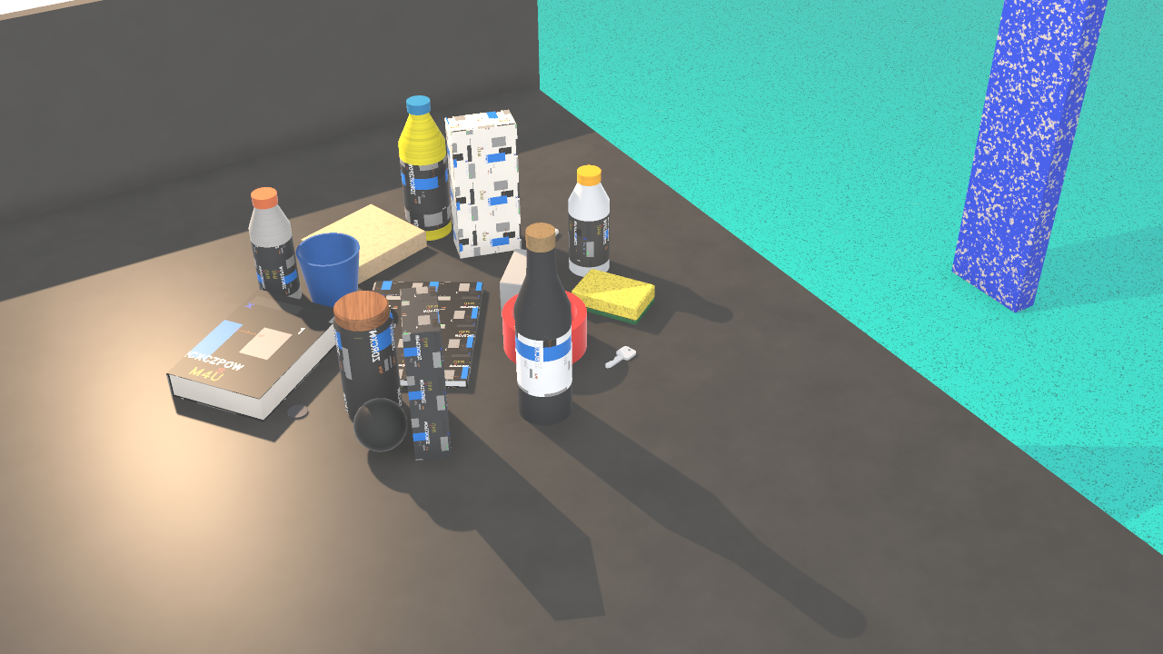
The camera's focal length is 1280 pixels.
Question: Of the two, the box at (425, 371) and the surface at (428, 231), which one is farther back?
Answer: The surface at (428, 231).

Question: Tell me how far into the scene the surface at (345, 369) sits, measured from the camera.
Answer: Approximately 1.37 m.

Question: In terms of distance from the camera, does the surface at (61, 650) exceed the key at (621, 355)? Reply YES or NO.
Answer: NO.

Question: How much depth separates the surface at (241, 402) from the surface at (405, 203)?
Answer: Approximately 0.29 m.

Question: Range to the cup at (325, 274)?
Answer: Approximately 1.53 m.

Question: Could you estimate how far the coin at (297, 411) is from the camera?
Answer: Approximately 1.42 m.

